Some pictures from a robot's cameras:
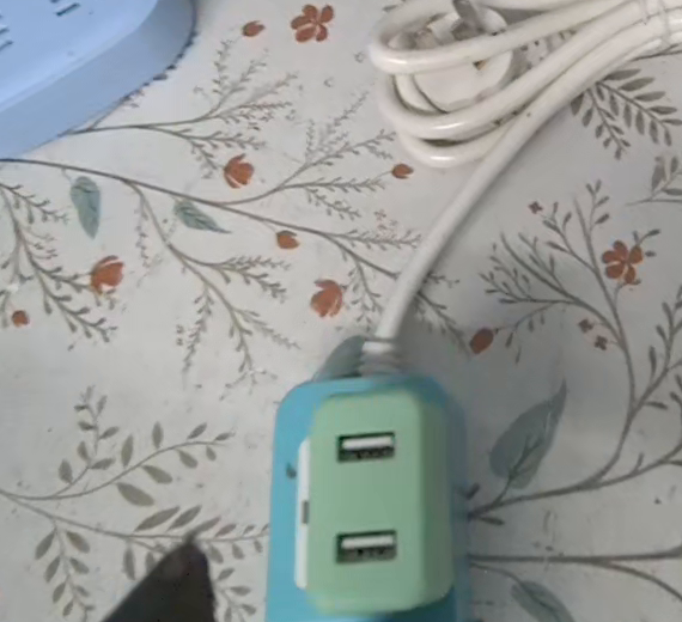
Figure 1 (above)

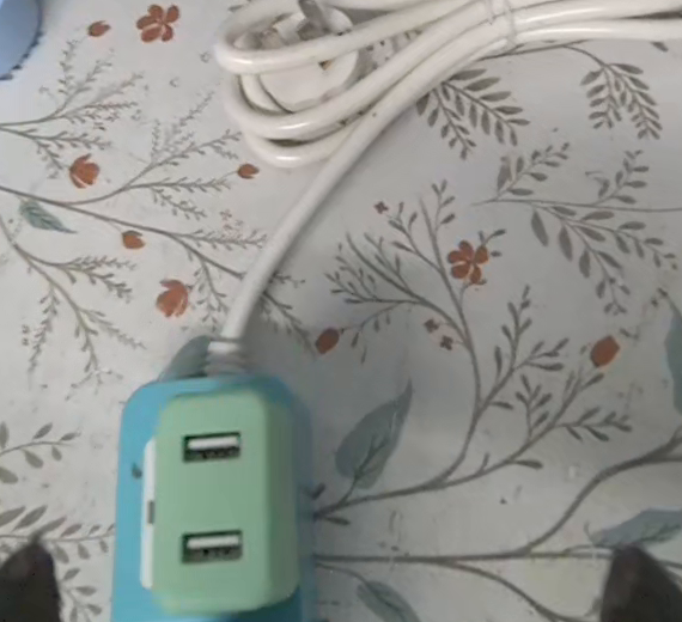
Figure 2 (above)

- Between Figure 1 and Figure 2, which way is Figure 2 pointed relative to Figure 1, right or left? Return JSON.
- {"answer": "right"}
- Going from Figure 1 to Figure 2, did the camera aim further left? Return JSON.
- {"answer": "no"}
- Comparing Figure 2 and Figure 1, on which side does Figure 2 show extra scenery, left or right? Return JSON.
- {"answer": "right"}
